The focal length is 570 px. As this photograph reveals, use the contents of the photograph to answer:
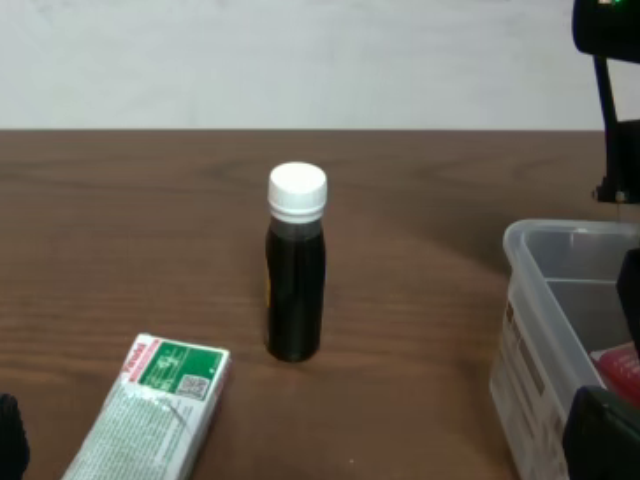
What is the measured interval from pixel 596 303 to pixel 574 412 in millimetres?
238

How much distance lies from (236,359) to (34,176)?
29.7 cm

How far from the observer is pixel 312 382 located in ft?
1.073

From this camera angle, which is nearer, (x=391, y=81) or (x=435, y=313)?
(x=435, y=313)

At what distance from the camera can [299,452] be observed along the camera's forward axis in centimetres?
28.9

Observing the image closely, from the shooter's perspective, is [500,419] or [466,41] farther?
[466,41]

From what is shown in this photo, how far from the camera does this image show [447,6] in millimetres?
556

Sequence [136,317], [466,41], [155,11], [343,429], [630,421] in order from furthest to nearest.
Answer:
1. [466,41]
2. [155,11]
3. [136,317]
4. [343,429]
5. [630,421]

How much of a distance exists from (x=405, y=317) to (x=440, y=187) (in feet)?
0.611

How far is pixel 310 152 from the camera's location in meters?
0.572

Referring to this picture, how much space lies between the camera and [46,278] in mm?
386

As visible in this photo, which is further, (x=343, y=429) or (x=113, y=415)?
(x=343, y=429)

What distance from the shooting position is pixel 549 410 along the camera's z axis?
0.241 meters

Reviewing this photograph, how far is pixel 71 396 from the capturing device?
306mm

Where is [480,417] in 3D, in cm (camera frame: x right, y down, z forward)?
(8.5, 9.5, 31.5)

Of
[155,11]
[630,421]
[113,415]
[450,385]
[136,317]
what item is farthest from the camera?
[155,11]

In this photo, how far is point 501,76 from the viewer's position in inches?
23.70

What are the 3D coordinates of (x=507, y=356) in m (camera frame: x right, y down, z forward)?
(0.092, 0.057, 0.292)

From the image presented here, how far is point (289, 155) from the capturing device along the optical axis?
1.845 feet

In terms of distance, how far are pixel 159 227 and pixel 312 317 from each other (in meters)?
0.181

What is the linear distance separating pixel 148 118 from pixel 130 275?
0.256 metres

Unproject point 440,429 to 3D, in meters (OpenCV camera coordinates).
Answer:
(0.062, 0.099, 0.307)

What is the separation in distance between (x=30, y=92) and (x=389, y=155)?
37.5 centimetres
